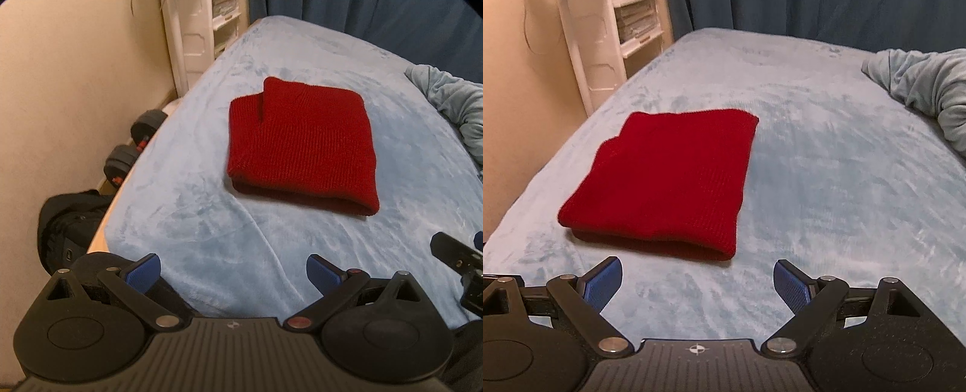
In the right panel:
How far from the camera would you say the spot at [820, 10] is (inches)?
Its depth is about 44.3 inches.
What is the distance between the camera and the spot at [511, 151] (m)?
The camera is 0.821 meters from the spot at [511, 151].
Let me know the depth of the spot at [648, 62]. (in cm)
Roughly 132.3 centimeters from the viewpoint.
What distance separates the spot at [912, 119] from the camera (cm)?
Roughly 71.2 centimeters.
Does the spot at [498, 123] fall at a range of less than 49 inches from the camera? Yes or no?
Yes.
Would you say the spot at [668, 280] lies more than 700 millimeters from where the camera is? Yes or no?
No.
